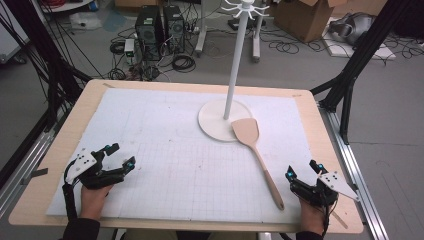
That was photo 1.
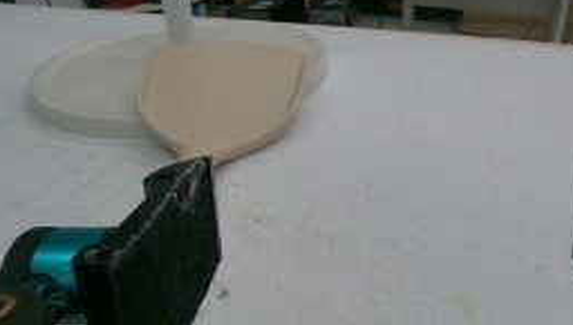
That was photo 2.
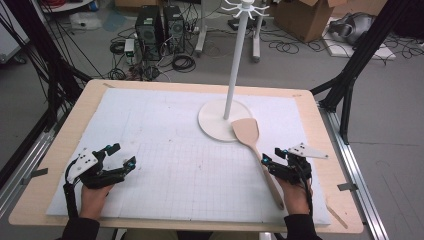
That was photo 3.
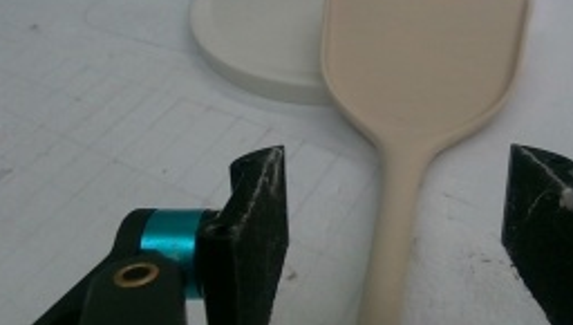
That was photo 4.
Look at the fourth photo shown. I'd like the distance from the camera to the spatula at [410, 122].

Looking through the camera, the spatula at [410, 122] is about 20.8 cm away.

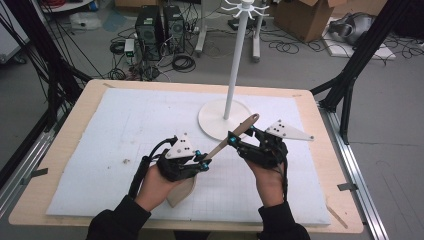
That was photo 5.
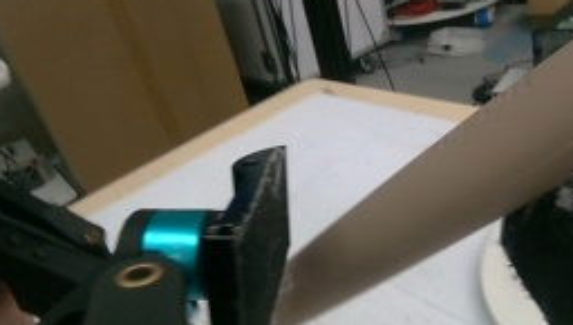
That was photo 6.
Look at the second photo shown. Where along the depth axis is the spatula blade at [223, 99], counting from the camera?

In camera coordinates, the spatula blade at [223, 99] has a depth of 30.0 cm.

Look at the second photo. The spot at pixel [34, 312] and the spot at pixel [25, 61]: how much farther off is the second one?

The additional distance from the camera to the spot at pixel [25, 61], beyond the spot at pixel [34, 312], is 36.6 cm.

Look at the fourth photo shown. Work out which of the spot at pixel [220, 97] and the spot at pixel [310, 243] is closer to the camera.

The spot at pixel [220, 97] and the spot at pixel [310, 243] differ in depth, and the closer of them is the spot at pixel [310, 243].

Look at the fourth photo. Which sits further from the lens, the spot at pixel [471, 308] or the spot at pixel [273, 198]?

As for the spot at pixel [273, 198] and the spot at pixel [471, 308], the farther away is the spot at pixel [471, 308].

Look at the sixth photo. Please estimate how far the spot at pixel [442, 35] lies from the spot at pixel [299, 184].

The real-world distance between the spot at pixel [442, 35] and the spot at pixel [299, 184] is approximately 241.2 cm.

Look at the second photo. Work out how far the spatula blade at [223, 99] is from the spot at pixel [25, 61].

distance from the spatula blade at [223, 99] to the spot at pixel [25, 61] is roughly 22.2 cm

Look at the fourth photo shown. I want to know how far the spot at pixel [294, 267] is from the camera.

The z-distance from the camera to the spot at pixel [294, 267] is 18.0 cm.

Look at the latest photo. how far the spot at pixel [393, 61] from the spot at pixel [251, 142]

distance from the spot at pixel [393, 61] to the spot at pixel [251, 142] is roughly 217.1 cm

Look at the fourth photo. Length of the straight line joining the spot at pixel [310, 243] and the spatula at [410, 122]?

Taking depth into account, the spot at pixel [310, 243] and the spatula at [410, 122] are 7.0 cm apart.

